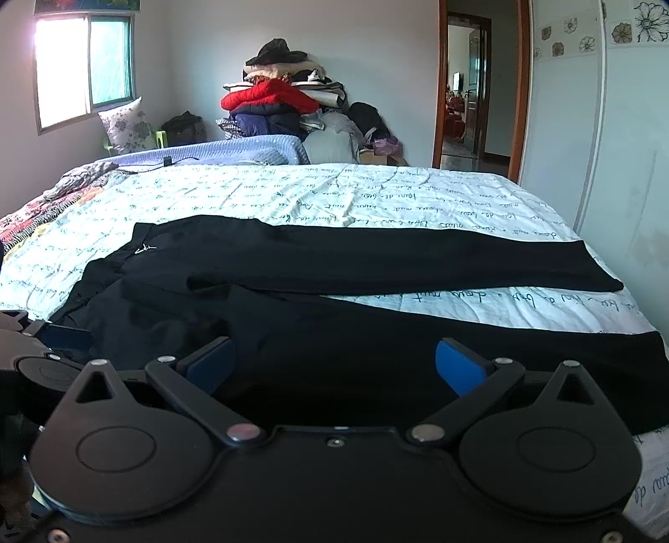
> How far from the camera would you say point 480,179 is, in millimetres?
That's 740 mm.
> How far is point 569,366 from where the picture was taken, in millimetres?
About 75 mm.
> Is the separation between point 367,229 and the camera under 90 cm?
Yes.
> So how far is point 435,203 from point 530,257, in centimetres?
The distance is about 25.0 cm.
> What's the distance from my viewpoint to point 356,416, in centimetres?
20.4 cm from the camera.
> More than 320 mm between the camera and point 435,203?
Yes.
